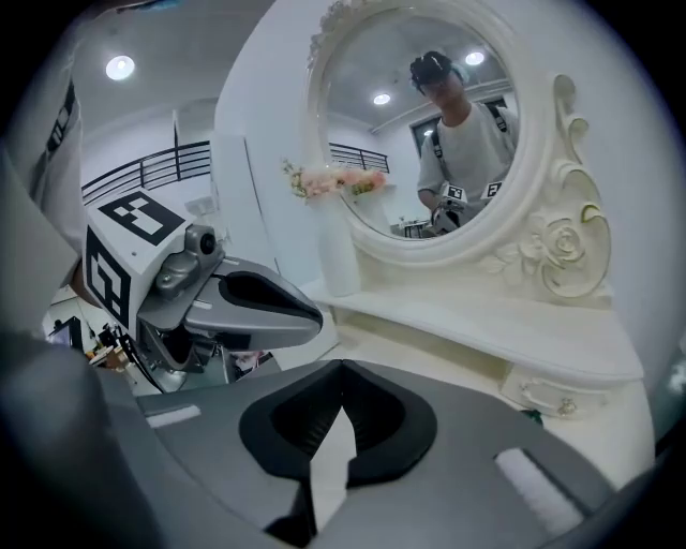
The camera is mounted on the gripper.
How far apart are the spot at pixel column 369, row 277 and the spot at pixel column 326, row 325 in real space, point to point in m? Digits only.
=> 0.169
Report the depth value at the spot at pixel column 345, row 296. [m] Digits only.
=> 0.385
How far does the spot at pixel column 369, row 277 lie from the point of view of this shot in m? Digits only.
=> 0.418
